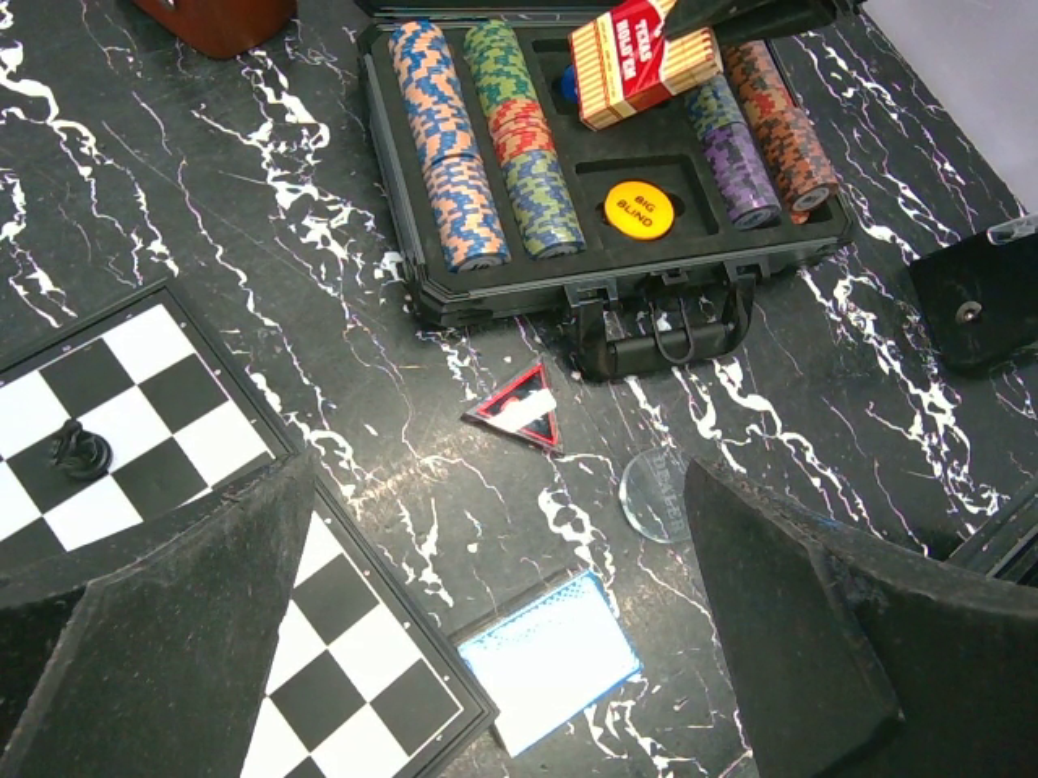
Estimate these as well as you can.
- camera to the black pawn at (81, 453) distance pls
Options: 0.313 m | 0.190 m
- 0.313 m
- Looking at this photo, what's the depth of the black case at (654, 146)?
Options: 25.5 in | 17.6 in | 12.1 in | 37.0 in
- 17.6 in
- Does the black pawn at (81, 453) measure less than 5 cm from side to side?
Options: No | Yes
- Yes
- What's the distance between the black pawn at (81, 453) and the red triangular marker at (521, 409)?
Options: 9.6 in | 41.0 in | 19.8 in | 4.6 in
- 9.6 in
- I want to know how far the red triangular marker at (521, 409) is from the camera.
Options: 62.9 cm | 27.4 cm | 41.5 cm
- 41.5 cm
